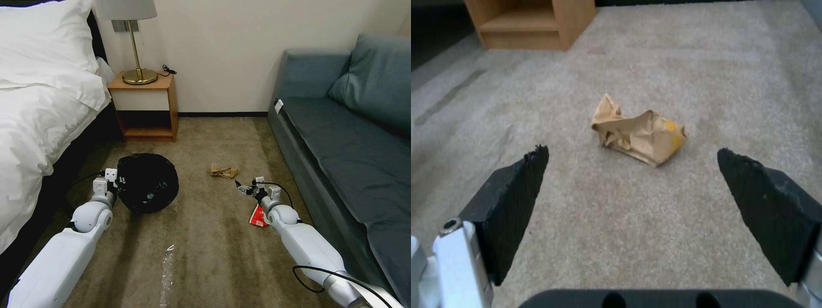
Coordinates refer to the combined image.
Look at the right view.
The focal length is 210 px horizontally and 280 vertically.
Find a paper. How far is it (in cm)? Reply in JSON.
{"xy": [637, 133], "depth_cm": 43.2}
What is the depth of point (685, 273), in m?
0.295
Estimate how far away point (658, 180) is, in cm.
39.2
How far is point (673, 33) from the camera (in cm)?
74.7
